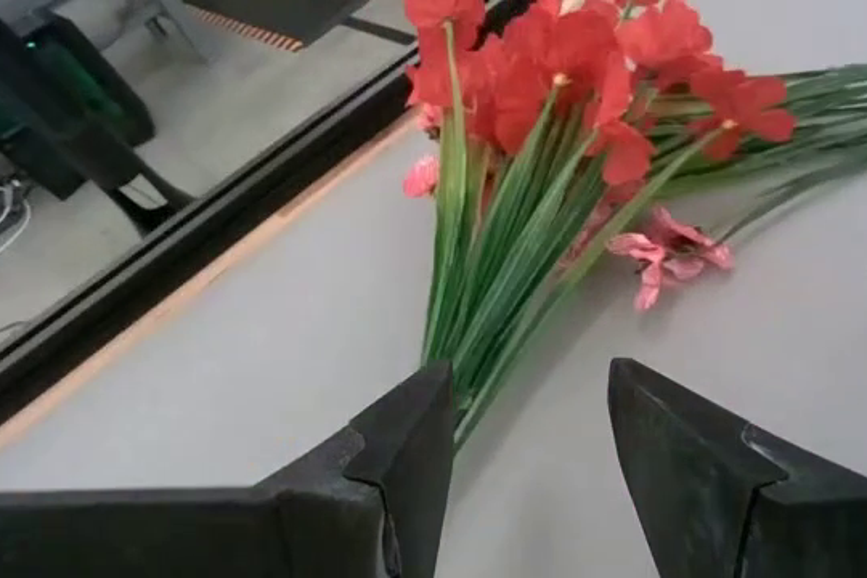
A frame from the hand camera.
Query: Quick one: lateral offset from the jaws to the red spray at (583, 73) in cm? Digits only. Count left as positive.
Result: -1.8
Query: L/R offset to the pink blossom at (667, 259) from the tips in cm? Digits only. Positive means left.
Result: -5.3
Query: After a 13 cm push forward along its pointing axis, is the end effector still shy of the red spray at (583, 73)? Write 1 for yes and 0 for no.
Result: 0
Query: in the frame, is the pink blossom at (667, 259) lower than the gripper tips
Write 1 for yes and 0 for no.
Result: 0
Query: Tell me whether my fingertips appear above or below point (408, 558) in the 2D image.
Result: above
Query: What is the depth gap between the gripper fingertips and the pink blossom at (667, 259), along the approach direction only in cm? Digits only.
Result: 7.7
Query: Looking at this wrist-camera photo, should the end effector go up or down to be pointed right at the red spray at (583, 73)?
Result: up
